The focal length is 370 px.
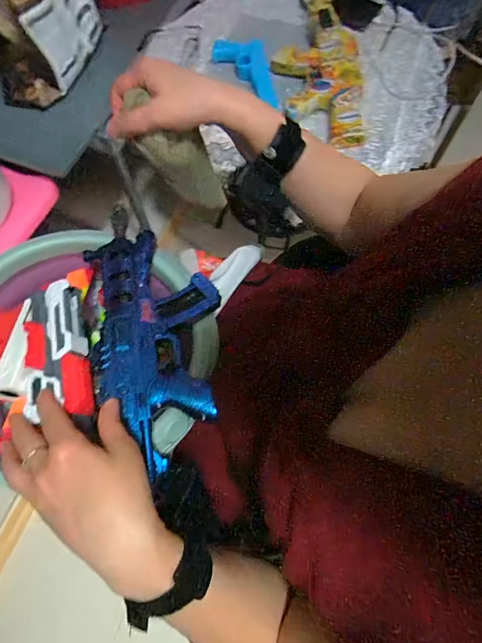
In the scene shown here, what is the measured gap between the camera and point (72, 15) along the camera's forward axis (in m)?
0.69

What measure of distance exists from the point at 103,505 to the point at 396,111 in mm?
732

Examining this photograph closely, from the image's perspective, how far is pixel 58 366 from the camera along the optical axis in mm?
350

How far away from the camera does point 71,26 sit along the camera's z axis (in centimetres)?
68.4

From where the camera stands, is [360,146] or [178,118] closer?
[178,118]

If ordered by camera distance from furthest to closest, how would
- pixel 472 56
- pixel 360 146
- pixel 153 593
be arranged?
pixel 472 56
pixel 360 146
pixel 153 593

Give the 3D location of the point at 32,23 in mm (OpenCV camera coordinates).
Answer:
(-347, -495, 609)

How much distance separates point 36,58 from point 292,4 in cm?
53.7

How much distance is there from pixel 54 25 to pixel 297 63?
1.394 ft

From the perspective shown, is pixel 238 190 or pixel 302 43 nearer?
pixel 238 190

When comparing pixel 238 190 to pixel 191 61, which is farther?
pixel 191 61

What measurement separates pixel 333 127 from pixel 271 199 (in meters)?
0.25

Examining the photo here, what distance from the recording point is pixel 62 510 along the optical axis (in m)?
0.25

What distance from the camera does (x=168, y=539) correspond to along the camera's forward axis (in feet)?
0.87

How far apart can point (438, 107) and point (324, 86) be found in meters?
0.20

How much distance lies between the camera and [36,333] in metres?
0.37

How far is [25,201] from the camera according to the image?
2.292 ft

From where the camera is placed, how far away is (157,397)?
38.1 centimetres

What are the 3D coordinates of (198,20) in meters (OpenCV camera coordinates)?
(-0.087, -0.619, 0.755)

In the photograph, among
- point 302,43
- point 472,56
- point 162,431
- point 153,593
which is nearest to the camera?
point 153,593

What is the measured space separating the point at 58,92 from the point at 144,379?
629 millimetres

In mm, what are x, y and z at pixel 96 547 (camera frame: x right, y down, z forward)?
(-98, 154, 250)

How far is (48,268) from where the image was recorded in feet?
1.53
